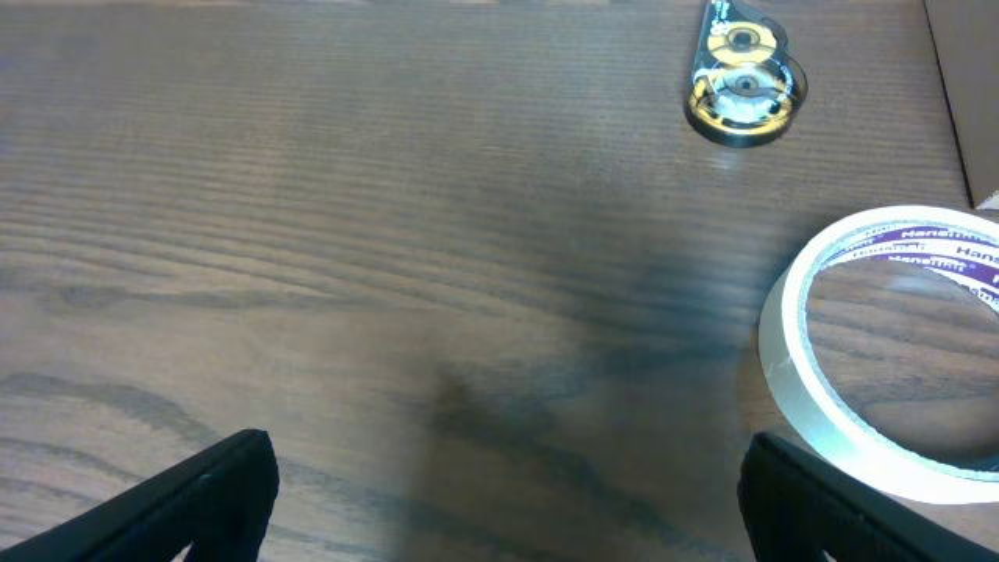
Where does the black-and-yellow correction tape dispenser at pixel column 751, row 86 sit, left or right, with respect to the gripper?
right
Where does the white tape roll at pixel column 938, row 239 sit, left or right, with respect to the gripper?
right
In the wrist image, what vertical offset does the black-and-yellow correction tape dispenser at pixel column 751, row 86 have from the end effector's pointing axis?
up 0.053 m
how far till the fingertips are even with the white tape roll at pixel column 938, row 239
0.087 m
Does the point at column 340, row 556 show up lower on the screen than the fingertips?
yes
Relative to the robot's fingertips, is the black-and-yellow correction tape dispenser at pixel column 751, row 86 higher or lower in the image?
higher
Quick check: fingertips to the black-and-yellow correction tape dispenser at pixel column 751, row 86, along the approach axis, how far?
0.156 m
